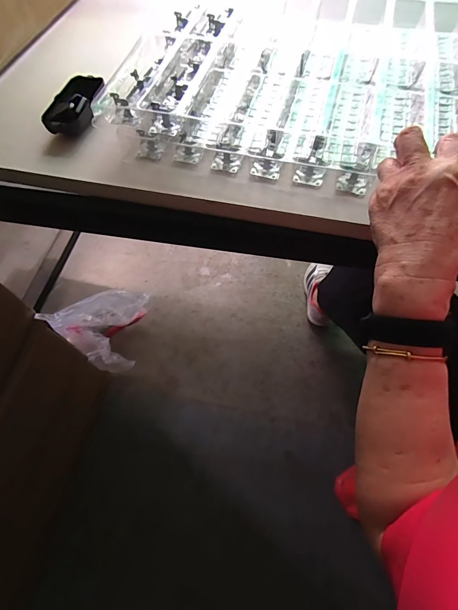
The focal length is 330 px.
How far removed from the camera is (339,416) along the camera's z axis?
93.4 centimetres

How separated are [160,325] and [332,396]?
1.926ft

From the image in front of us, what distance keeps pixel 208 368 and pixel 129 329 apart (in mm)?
293

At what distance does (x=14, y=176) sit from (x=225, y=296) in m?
0.78

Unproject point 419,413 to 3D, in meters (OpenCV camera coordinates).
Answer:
(0.153, 0.087, 0.261)

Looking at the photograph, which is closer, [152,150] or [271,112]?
[152,150]

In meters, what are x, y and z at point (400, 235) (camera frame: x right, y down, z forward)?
(0.145, -0.059, 0.275)

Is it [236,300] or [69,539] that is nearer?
[69,539]

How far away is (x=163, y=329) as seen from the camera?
108.9 cm

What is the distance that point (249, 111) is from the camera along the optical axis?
47.8 cm

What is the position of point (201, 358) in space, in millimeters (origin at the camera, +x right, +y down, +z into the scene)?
(-89, 169, 1038)

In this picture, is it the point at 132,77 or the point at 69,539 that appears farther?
the point at 69,539

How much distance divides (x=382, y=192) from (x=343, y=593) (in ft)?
2.96

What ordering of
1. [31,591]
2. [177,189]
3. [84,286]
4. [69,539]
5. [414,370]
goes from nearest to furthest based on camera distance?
[414,370] → [177,189] → [31,591] → [69,539] → [84,286]

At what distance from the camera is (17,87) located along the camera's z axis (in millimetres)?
496

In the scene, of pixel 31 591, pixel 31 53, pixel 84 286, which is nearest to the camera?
pixel 31 53

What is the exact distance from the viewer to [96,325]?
1005mm

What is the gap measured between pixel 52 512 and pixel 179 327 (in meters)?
0.58

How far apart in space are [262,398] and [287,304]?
32.7 centimetres

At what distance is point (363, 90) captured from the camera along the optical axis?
412 mm

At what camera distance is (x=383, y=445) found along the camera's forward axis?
0.27 metres

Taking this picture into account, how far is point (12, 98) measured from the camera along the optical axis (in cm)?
48.4

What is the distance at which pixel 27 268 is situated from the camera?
1.21 meters
